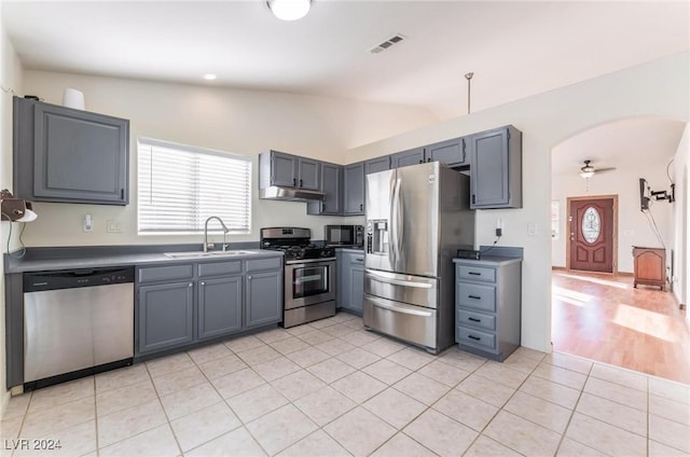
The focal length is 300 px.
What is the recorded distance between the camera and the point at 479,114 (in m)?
3.41

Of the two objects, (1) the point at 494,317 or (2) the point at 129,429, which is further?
(1) the point at 494,317

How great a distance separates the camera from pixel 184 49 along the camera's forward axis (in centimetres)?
262

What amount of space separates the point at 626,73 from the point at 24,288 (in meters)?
5.01

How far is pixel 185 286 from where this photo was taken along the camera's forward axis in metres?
2.84

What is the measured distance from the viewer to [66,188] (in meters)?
2.49

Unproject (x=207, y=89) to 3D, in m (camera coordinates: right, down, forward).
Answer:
(-1.64, -1.65, 3.56)

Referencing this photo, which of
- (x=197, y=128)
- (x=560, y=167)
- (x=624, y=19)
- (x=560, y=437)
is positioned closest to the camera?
(x=560, y=437)

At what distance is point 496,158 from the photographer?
116 inches

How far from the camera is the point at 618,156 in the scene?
245 inches

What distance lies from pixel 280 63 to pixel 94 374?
3.27 m

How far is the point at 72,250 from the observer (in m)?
2.77

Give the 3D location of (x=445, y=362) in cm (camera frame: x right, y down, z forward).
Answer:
(92, 122, 273)

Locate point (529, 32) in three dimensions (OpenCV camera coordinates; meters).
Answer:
(1.75, -1.86, 2.84)

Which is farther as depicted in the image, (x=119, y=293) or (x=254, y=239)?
(x=254, y=239)

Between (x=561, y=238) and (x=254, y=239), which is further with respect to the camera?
(x=561, y=238)

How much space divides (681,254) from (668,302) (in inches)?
32.3

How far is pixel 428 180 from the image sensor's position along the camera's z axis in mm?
2922

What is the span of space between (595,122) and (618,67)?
1.61 m

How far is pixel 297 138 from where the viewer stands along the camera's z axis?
443 cm

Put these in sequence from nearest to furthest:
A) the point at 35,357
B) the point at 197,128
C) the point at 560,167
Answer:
the point at 35,357 < the point at 197,128 < the point at 560,167

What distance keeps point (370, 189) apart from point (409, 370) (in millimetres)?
1910

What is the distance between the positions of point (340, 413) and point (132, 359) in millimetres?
1913
